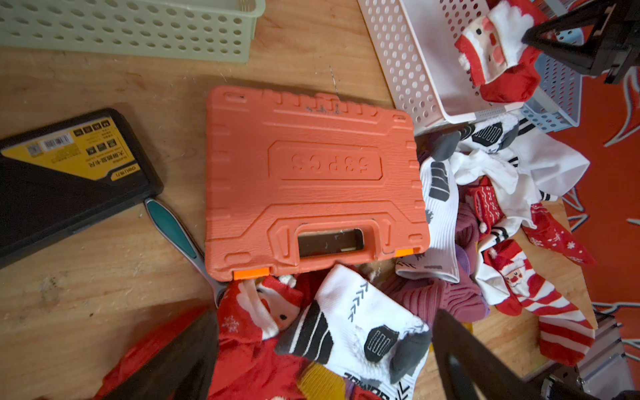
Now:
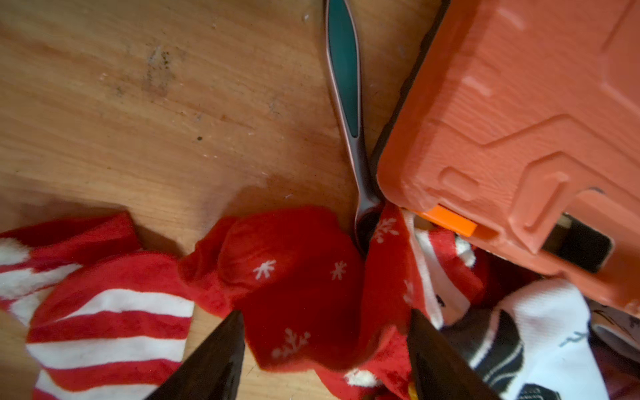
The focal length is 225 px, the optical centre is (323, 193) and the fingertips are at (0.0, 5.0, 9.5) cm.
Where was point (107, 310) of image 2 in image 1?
out of view
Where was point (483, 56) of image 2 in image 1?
[216, 206]
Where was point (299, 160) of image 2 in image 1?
[168, 288]
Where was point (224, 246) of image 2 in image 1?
[121, 369]
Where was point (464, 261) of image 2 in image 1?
[289, 285]
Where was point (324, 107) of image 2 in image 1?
[171, 251]
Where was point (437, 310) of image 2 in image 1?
[270, 324]
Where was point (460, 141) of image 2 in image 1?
[226, 241]
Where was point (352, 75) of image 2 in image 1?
[177, 229]
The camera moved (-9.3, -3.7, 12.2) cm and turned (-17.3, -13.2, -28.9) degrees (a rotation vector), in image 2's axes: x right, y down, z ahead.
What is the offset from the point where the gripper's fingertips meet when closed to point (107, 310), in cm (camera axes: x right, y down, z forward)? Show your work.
Match in image 1: out of view, so can't triangulate
Estimated depth ≈ 14.1 cm
Right of the camera ≈ -13.6 cm
Down from the camera ≈ 6.9 cm
Offset = (right, down, depth) − fingertips = (-13.6, 6.9, 14.1) − (0.0, 5.0, 9.5) = (-13.6, 1.9, 4.6) cm
Between the fingers? no
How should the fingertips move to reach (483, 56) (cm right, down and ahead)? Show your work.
Match in image 1: (216, 206)
Lens distortion: small
Corrected for the turn = (216, 206) rotated by (17.3, 13.2, 28.9) degrees = (292, 100)
Disparity in x = 292 − 483 = -191 px
Pixels from centre = 292 − 323 = -31 px
Depth = (focal length × move right − pixels from centre × move ahead) ÷ disparity = (225 × (-9.3) − (-31) × 12.2) ÷ (-191) = (-2092.5 − (-378.2)) ÷ (-191) = -1714.3 ÷ (-191) = 9.0 cm
Right of the camera ≈ 6.4 cm
Down from the camera ≈ -5.1 cm
Offset = (right, down, depth) − fingertips = (6.4, -5.1, 9.0) − (0.0, 5.0, 9.5) = (6.4, -10.1, -0.5) cm
Between the fingers? no
